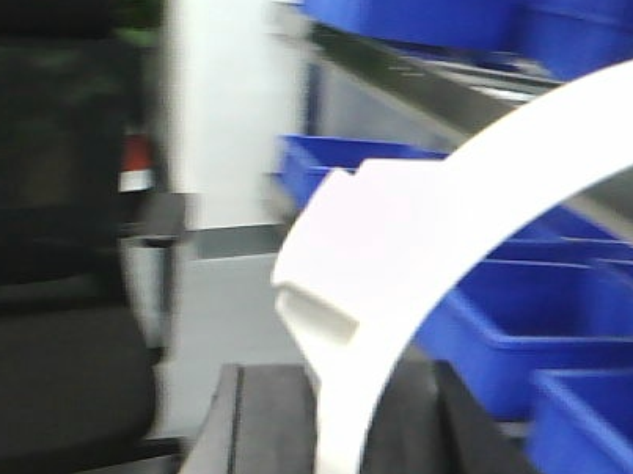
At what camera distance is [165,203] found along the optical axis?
4.571ft

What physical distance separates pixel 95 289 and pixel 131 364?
278 mm

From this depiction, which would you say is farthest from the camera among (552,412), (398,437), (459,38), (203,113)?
(203,113)

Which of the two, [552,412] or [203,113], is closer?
[552,412]

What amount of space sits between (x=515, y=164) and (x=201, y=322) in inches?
86.55

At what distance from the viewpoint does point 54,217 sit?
1.58 meters

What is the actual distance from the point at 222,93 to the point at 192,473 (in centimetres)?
249.4

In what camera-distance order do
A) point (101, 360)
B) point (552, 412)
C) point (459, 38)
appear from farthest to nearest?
1. point (459, 38)
2. point (101, 360)
3. point (552, 412)

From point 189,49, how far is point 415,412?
242.2 centimetres

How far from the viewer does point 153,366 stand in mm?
1416

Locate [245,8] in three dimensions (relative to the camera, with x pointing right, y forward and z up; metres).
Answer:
(-0.220, 2.455, 0.723)

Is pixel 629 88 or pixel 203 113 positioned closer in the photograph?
pixel 629 88

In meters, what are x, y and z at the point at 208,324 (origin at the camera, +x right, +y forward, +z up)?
(-0.306, 2.251, -0.250)

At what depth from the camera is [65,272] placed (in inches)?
63.49

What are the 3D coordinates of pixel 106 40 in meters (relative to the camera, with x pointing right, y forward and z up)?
(-0.412, 1.539, 0.388)

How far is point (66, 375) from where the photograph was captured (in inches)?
54.07

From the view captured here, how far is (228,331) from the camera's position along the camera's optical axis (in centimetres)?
221.8

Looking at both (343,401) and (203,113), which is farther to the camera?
(203,113)

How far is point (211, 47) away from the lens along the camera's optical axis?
245.8 centimetres

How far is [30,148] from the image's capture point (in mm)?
1544

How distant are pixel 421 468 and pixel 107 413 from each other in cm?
126.7

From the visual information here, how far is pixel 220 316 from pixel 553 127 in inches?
87.35

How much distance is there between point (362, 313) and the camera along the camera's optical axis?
126mm
